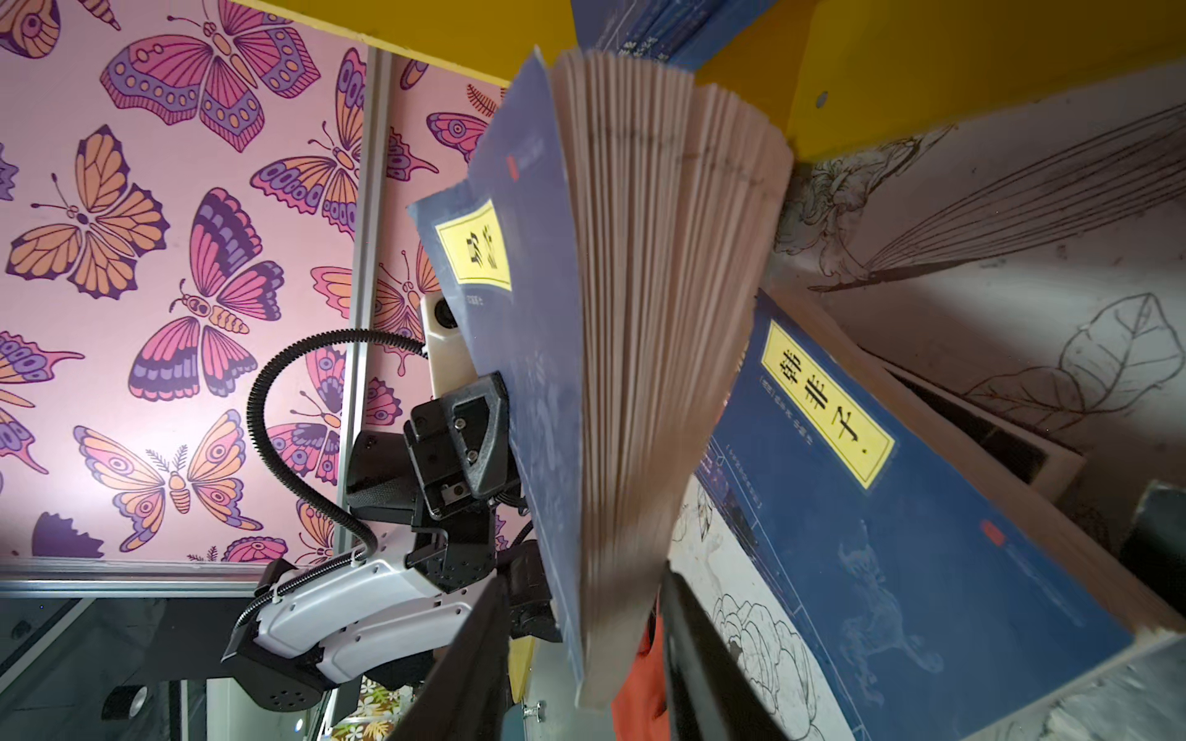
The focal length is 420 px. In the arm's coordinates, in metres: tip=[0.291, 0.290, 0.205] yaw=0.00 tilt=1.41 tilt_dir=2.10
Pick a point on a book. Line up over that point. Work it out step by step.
Book: pixel (953, 600)
Where the gripper would land: (1011, 605)
Error right in the image ≈ -0.020 m
Error up in the image ≈ 0.003 m
Image right, in the arm's axes = (cos(yaw), sin(yaw)) = (cos(0.00), sin(0.00)) = (1.000, 0.000)
Image up, in the arm's axes = (-sin(yaw), cos(yaw)) = (0.000, 1.000)
Move = error right × image right + error up × image up = -0.020 × (1.000, 0.000) + 0.003 × (0.000, 1.000) = (-0.020, 0.003) m
Goal = tip + move = (0.291, 0.290) + (-0.020, 0.003) = (0.271, 0.293) m
Length of the move = √((-0.020)² + 0.003²) = 0.02022 m
Lined up before moving (within 0.02 m)? 0.02022 ≥ 0.02, so no
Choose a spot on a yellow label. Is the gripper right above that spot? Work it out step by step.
Yellow label: pixel (850, 430)
Where the gripper would land: (1011, 605)
Error right in the image ≈ -0.031 m
Error up in the image ≈ 0.068 m
Image right, in the arm's axes = (cos(yaw), sin(yaw)) = (cos(0.00), sin(0.00)) = (1.000, 0.000)
Image up, in the arm's axes = (-sin(yaw), cos(yaw)) = (0.000, 1.000)
Move = error right × image right + error up × image up = -0.031 × (1.000, 0.000) + 0.068 × (0.000, 1.000) = (-0.031, 0.068) m
Goal = tip + move = (0.291, 0.290) + (-0.031, 0.068) = (0.260, 0.358) m
Length of the move = √((-0.031)² + 0.068²) = 0.075 m
Lined up (within 0.02 m)? 0.075 ≥ 0.02, so no
